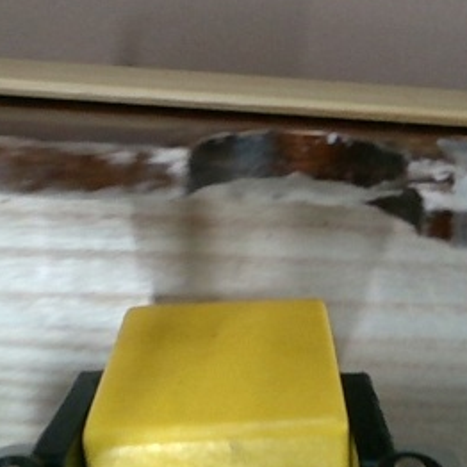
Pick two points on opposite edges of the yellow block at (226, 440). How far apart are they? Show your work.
True size ≈ 4.8 cm
Edges: (84, 445), (348, 436)
Size in the image = √((348 − 84)² + (445 − 436)²) = 264 px
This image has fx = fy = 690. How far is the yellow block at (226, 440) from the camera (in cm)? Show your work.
Distance from the camera = focal length × true size / size in the image = 690 × 4.8 / 264 = 12.5 cm
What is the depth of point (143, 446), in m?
0.12
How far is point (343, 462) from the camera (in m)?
0.13
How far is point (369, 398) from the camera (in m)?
0.14
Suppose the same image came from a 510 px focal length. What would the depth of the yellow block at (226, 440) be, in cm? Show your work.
Distance from the camera = focal length × true size / size in the image = 510 × 4.8 / 264 = 9.3 cm
